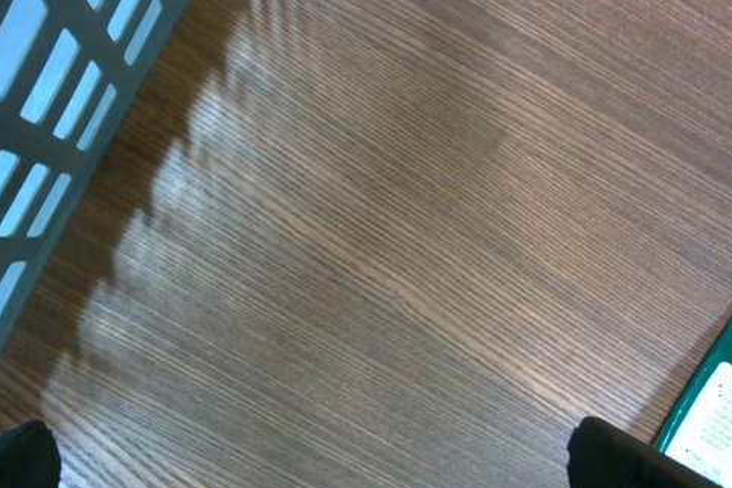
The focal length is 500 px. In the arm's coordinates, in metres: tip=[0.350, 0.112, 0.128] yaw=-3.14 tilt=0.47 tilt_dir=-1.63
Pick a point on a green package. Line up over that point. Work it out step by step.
Green package: pixel (731, 433)
Where the gripper would land: (305, 347)
Gap right in the image ≈ 0.205 m
Gap up in the image ≈ -0.040 m
Image right, in the arm's axes = (cos(yaw), sin(yaw)) = (cos(-3.14), sin(-3.14)) = (-1.000, -0.002)
Image up, in the arm's axes = (-sin(yaw), cos(yaw)) = (0.002, -1.000)
Move = gap right × image right + gap up × image up = 0.205 × (-1.000, -0.002) + (-0.040) × (0.002, -1.000) = (-0.205, 0.040) m
Target = tip + move = (0.350, 0.112) + (-0.205, 0.040) = (0.145, 0.152) m
Length of the move = √((-0.205)² + 0.040²) = 0.209 m
Already lined up (within 0.02 m)? 0.209 ≥ 0.02, so no
